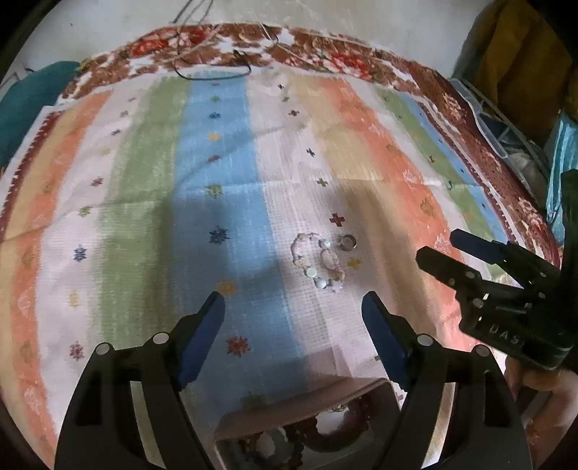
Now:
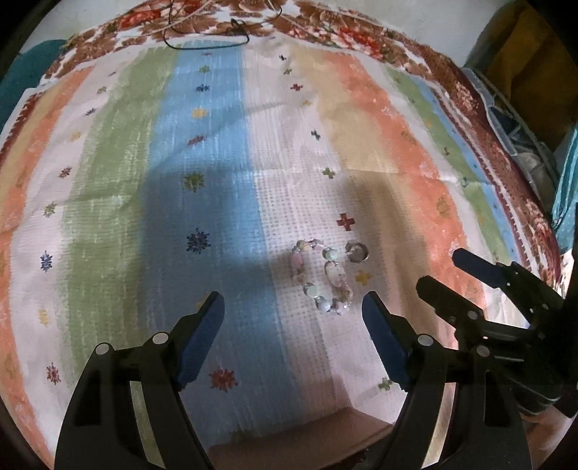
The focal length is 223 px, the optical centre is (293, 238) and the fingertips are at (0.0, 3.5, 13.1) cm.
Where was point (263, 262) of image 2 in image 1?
[271, 250]
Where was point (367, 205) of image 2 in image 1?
[355, 206]
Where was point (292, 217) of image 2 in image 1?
[293, 216]
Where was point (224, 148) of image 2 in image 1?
[236, 164]
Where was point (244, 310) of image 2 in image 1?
[255, 288]
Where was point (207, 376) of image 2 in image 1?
[224, 342]
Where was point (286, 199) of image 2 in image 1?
[288, 202]
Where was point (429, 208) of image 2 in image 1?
[413, 208]
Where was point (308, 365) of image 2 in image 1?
[310, 334]
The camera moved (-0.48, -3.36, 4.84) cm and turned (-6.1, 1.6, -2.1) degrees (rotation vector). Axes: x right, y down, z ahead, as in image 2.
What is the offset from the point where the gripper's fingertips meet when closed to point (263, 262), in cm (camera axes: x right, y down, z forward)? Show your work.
In image 1: (271, 250)
Lens distortion: small
With the camera's turn undone = (271, 250) rotated by (6.1, -1.6, 2.1) degrees = (265, 225)
Parallax in y = 225 - 262 = -37 px
Pixels from centre = 225 - 238 = -13 px
Depth = (focal length × move down - pixels from centre × move ahead) / parallax = (223 × (-3.36) - (-13) × 4.84) / (-37) = (-749.28 - (-62.92)) / (-37) = -686.36 / (-37) = 18.6 cm
Right of the camera = (x - centre x) × depth / focal length = (263 - 293) × 18.6 / 223 = -2.5 cm
Down from the camera = (y - centre y) × depth / focal length = (262 - 238) × 18.6 / 223 = 2.0 cm
From the fingertips = (right, down, depth) - fingertips = (-2.5, 2.0, 18.6) - (0.0, 3.5, 13.1) = (-2.5, -1.5, 5.5) cm
Between the fingers? no
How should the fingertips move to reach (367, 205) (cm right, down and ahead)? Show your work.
In image 1: (355, 206)
Lens distortion: small
With the camera's turn undone = (355, 206) rotated by (6.1, -1.6, 2.1) degrees = (351, 184)
Parallax in y = 184 - 205 = -21 px
Pixels from centre = 184 - 238 = -54 px
Depth = (focal length × move down - pixels from centre × move ahead) / parallax = (223 × (-3.36) - (-54) × 4.84) / (-21) = (-749.28 - (-261.36)) / (-21) = -487.92 / (-21) = 23.2 cm
Right of the camera ≈ 8.2 cm
Down from the camera ≈ -3.6 cm
From the fingertips = (right, down, depth) - fingertips = (8.2, -3.6, 23.2) - (0.0, 3.5, 13.1) = (8.2, -7.1, 10.1) cm
Between the fingers? no
